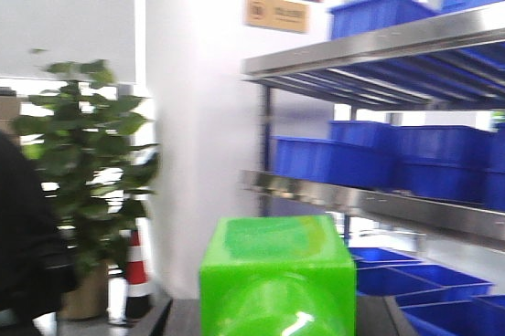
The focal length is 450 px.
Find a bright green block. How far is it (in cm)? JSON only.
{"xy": [278, 310], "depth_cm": 7.8}
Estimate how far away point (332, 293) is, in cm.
8.7
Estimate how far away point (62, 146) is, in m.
2.76
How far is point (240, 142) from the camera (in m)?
2.73
